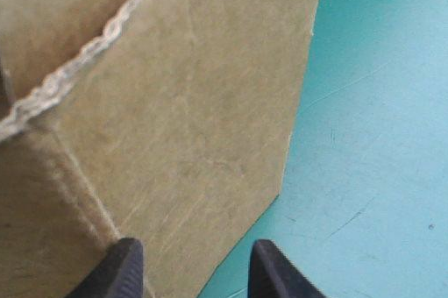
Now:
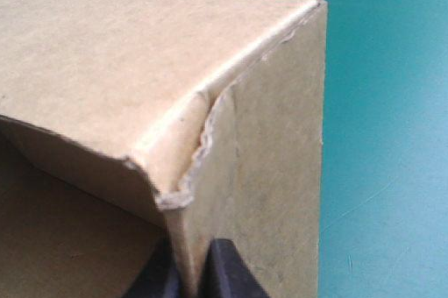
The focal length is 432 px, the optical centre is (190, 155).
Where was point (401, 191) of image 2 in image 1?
[393, 74]
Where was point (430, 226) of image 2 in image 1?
[414, 109]
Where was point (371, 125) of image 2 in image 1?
[372, 7]
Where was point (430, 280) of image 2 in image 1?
[406, 157]
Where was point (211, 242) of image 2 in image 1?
moved
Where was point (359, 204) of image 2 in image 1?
[349, 83]
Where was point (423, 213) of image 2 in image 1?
[410, 96]
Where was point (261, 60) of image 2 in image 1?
out of view
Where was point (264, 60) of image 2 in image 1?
out of view
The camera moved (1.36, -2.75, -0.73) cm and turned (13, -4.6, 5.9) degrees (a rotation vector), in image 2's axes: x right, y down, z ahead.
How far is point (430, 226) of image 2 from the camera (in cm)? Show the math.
Same point in image 1: (414, 109)
Lens distortion: small
With the camera's turn undone = (414, 109) rotated by (-13, 4.6, -5.9) degrees = (458, 182)
Disparity in y = 182 − 226 = -44 px
Pixels from centre = 182 − 155 = 27 px
Depth = (focal length × move down − pixels from centre × move ahead) ÷ disparity = (432 × (-2.75) − 27 × (-0.73)) ÷ (-44) = (-1188 − (-19.71)) ÷ (-44) = -1168.29 ÷ (-44) = 26.6 cm
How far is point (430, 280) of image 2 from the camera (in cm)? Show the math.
Same point in image 1: (406, 157)
Lens distortion: small
With the camera's turn undone = (406, 157) rotated by (-13, 4.6, -5.9) degrees = (461, 233)
Disparity in y = 233 − 280 = -47 px
Pixels from centre = 233 − 155 = 78 px
Depth = (focal length × move down − pixels from centre × move ahead) ÷ disparity = (432 × (-2.75) − 78 × (-0.73)) ÷ (-47) = (-1188 − (-56.94)) ÷ (-47) = -1131.06 ÷ (-47) = 24.1 cm
